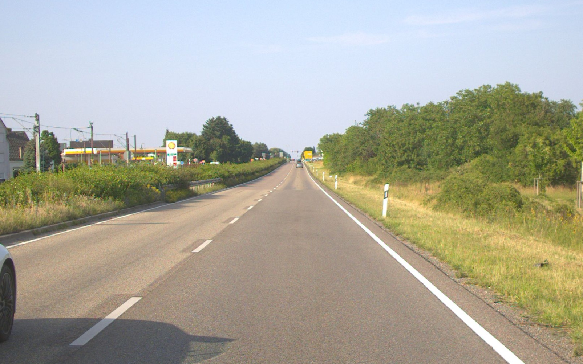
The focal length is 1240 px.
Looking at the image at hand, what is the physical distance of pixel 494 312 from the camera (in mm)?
13609

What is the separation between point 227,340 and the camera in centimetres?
1120

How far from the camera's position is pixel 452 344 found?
433 inches

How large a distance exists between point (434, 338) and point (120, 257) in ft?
35.4

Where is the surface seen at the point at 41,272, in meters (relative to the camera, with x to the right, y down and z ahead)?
(-3.67, 1.31, 18.31)

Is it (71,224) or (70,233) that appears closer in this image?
(70,233)

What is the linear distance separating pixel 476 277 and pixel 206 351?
328 inches

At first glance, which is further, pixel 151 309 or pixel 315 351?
pixel 151 309

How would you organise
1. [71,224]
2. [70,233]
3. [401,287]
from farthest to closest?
[71,224] > [70,233] > [401,287]

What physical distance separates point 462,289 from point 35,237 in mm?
12910

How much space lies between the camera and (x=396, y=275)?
17.9 metres

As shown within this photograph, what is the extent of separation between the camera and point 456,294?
50.5 ft

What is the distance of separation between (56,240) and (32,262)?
234 inches

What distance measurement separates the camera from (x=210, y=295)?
15005mm

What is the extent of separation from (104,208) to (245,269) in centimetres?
1836

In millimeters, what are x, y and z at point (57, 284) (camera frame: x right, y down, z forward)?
(-3072, 1339, 16355)

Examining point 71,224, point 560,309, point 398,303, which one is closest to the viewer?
point 560,309

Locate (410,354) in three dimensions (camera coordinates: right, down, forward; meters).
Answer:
(0.99, 1.43, 10.38)

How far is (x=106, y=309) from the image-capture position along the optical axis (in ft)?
44.2

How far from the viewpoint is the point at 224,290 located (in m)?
15.7

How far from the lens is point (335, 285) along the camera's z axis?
53.8 ft

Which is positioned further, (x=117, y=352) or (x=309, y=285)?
(x=309, y=285)

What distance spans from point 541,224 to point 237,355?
28.2 metres
